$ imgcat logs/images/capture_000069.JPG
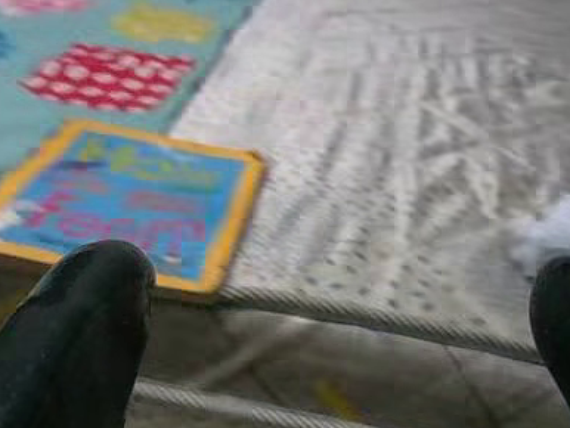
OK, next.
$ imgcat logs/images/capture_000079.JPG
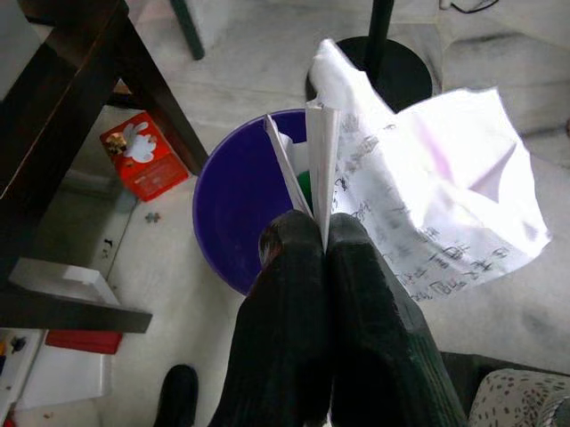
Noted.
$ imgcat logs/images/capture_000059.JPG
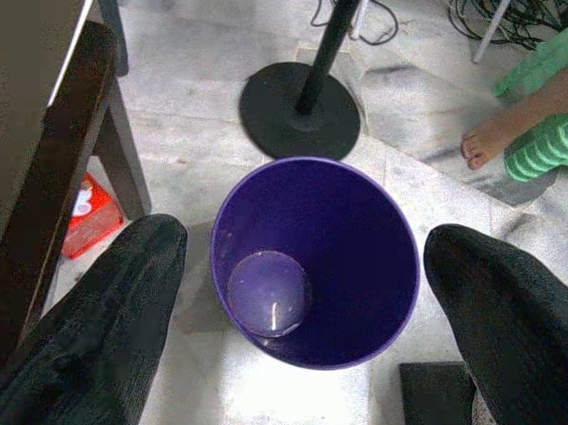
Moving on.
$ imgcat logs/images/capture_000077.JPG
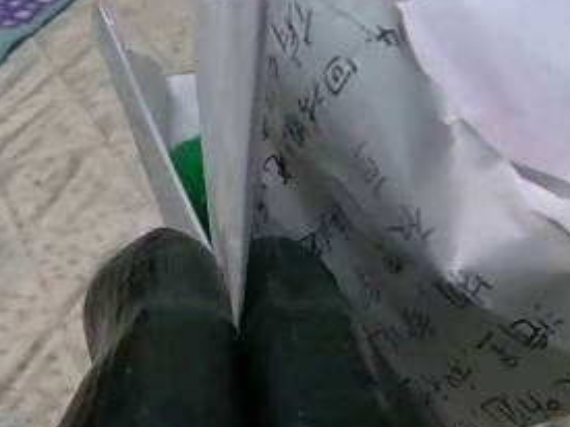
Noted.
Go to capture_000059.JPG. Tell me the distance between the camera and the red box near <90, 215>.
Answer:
60.9 cm.
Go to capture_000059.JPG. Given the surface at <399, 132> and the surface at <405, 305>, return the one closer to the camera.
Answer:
The surface at <405, 305>.
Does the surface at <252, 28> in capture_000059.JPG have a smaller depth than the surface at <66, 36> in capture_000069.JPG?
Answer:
Nope.
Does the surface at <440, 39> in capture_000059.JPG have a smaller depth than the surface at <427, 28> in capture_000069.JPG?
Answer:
Nope.
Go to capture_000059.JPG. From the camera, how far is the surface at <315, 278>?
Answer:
73.5 cm.
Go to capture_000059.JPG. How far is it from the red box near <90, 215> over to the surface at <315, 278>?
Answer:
41.1 cm.
